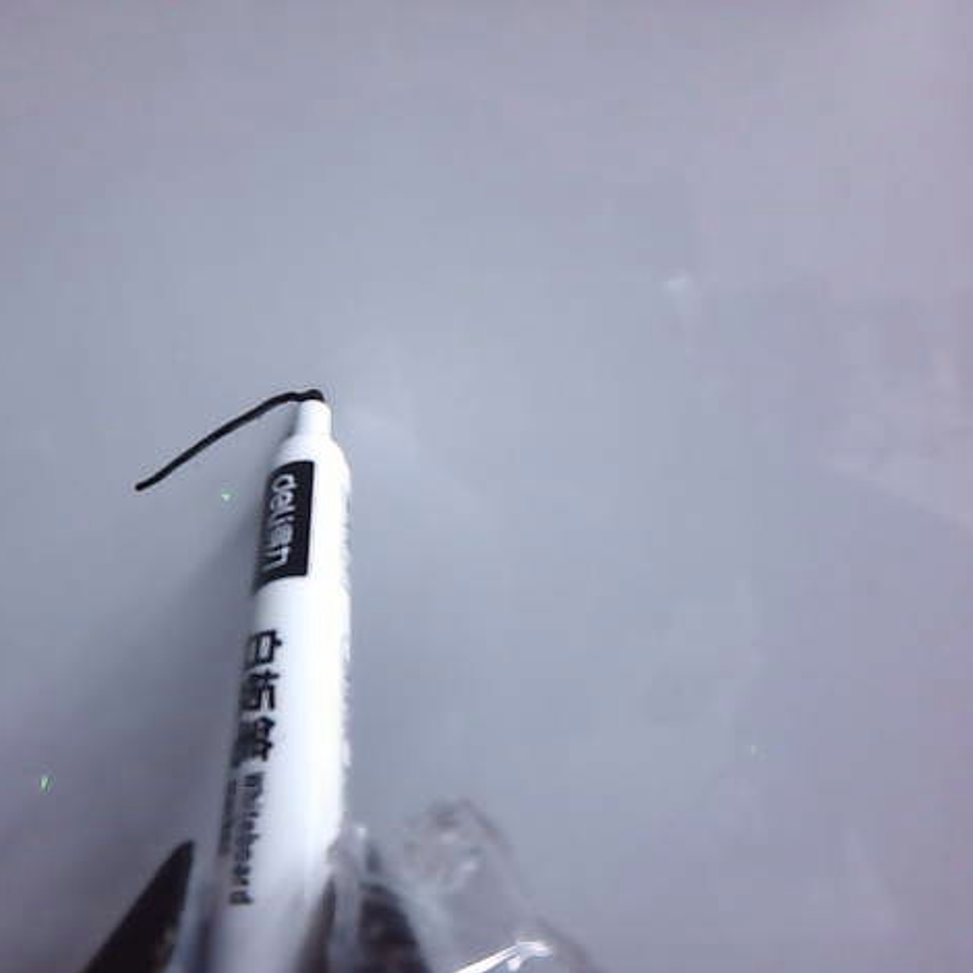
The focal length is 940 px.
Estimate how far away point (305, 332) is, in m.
0.191
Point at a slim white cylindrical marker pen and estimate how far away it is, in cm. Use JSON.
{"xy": [282, 816], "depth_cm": 10.5}
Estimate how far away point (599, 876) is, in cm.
19.1
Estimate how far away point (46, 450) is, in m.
0.203
